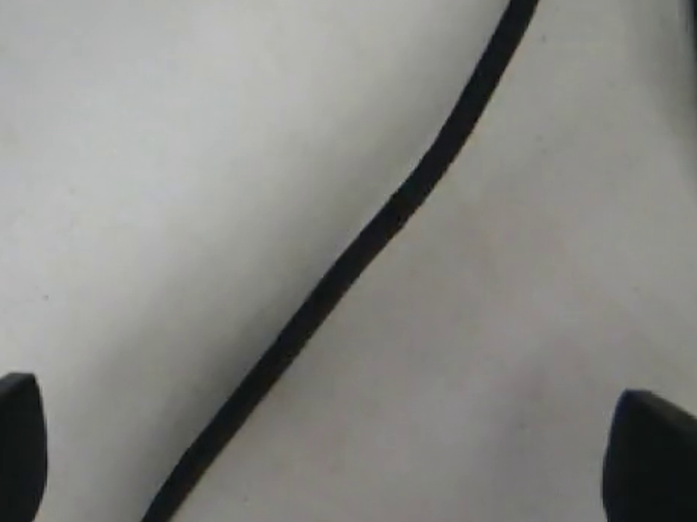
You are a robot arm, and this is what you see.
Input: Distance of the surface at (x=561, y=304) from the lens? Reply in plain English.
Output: The surface at (x=561, y=304) sits 19.9 cm from the camera.
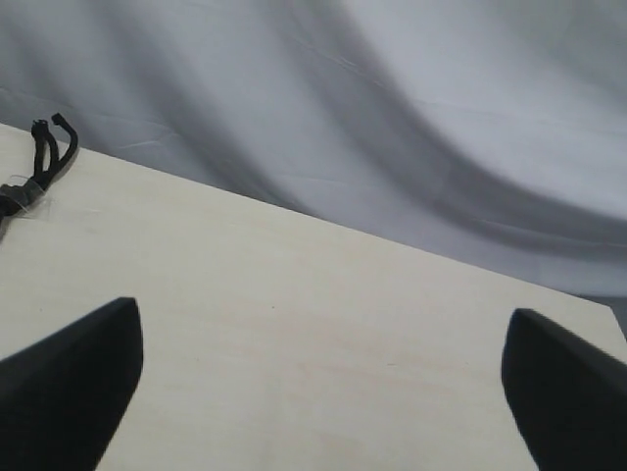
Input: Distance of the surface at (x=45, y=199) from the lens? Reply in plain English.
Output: The surface at (x=45, y=199) sits 51.2 cm from the camera.
